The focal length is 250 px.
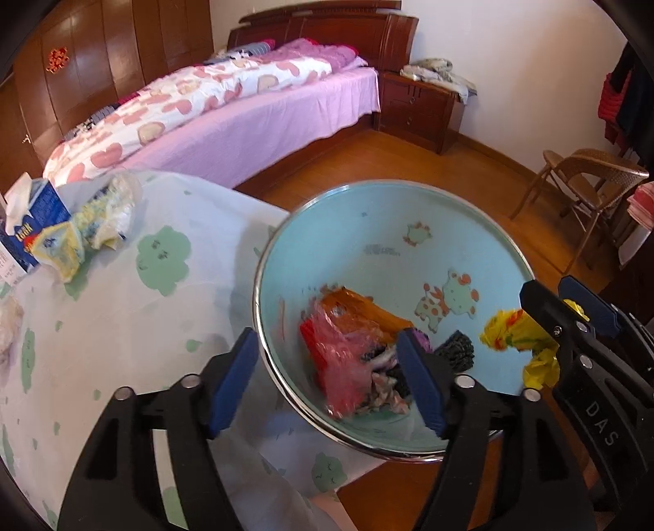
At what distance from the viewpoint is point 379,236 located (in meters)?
0.266

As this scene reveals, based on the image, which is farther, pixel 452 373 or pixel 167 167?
pixel 167 167

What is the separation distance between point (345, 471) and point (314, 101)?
1359 millimetres

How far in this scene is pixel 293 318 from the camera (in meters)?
0.238

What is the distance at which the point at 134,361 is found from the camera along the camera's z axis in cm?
10.5

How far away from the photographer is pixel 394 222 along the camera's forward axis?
0.253 m

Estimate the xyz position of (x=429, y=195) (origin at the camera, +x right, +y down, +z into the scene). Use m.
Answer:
(0.098, -0.070, 0.221)

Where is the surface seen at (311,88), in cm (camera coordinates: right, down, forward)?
(-8.1, -89.0, 101.0)

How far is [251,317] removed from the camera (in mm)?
155

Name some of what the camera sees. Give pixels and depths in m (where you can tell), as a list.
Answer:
- white worktop cloth [135,311]: 0.123 m
- wrappers [82,229]
- pink bag [348,364]: 0.256 m
- pale blue basin [470,229]: 0.213 m

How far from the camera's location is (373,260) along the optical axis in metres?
0.288

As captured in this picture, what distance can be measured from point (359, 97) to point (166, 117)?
112.7 cm

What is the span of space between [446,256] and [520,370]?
0.483 feet

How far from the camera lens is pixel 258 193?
3.764ft

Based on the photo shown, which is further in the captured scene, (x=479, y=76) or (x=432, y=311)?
(x=479, y=76)

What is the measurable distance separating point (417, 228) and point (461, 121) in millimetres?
1889

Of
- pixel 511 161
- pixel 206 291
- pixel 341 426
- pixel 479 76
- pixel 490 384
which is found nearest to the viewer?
pixel 341 426

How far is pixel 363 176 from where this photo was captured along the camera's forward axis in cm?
126.3
